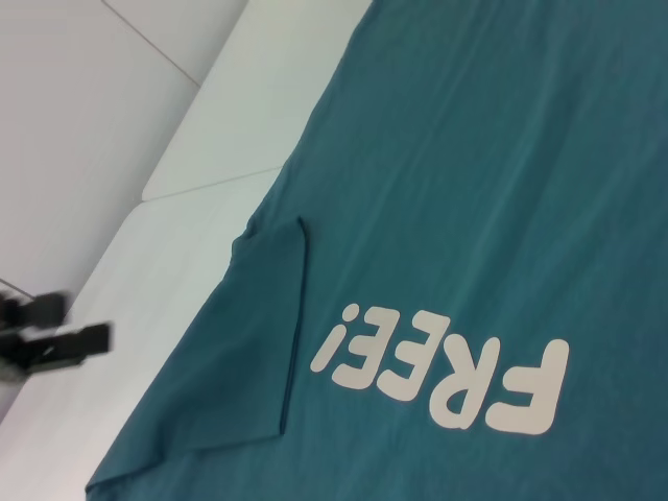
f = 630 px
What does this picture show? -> A teal piece of fabric, possibly a T-shirt, lies on a white surface with pale printed letters that appear upside down, and a blurry dark gripper part shows at the left edge.
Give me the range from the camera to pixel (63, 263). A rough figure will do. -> Approx. 83cm.
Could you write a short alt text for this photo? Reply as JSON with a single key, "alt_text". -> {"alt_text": "Teal fabric with the word FREE! in pale letters, lying on a white surface"}
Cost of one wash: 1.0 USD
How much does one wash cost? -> 1.0 USD
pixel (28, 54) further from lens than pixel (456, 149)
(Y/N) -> Y.
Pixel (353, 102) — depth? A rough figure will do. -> Approx. 59cm.
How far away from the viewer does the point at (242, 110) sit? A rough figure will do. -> Approx. 77cm.
